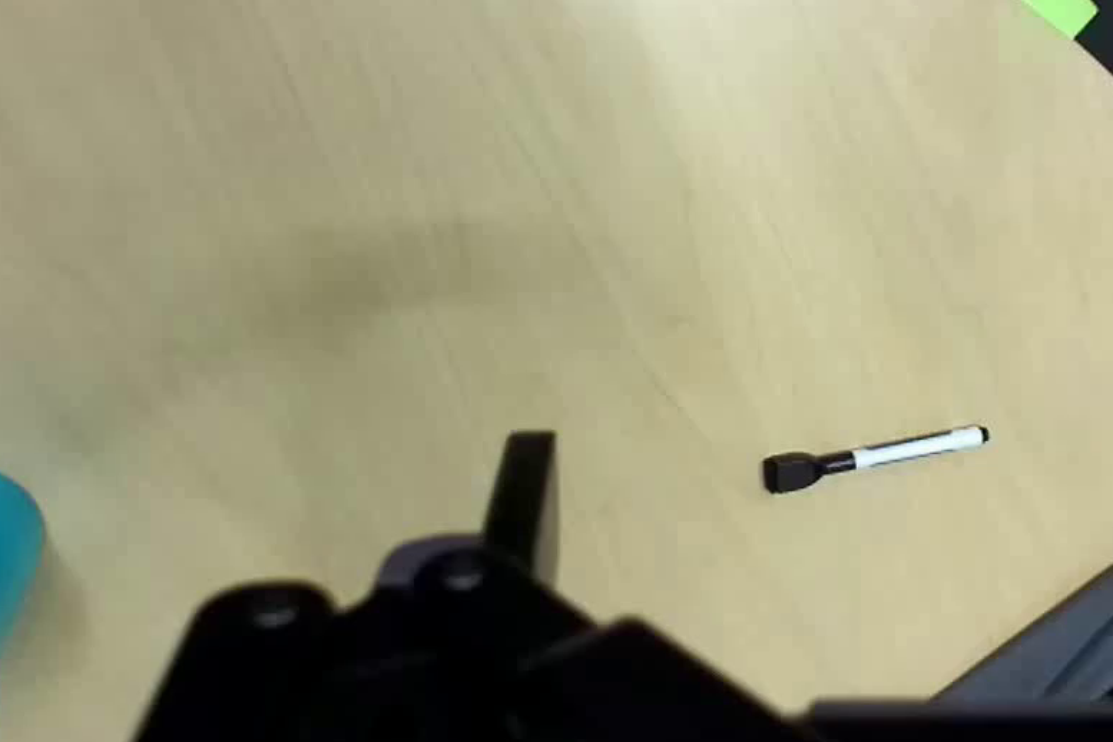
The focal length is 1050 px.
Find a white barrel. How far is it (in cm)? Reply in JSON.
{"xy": [918, 447], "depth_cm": 56.2}
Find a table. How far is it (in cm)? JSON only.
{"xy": [431, 121], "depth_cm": 45.0}
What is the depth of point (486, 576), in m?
0.12
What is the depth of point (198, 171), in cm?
43.8
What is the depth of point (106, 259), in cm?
44.3
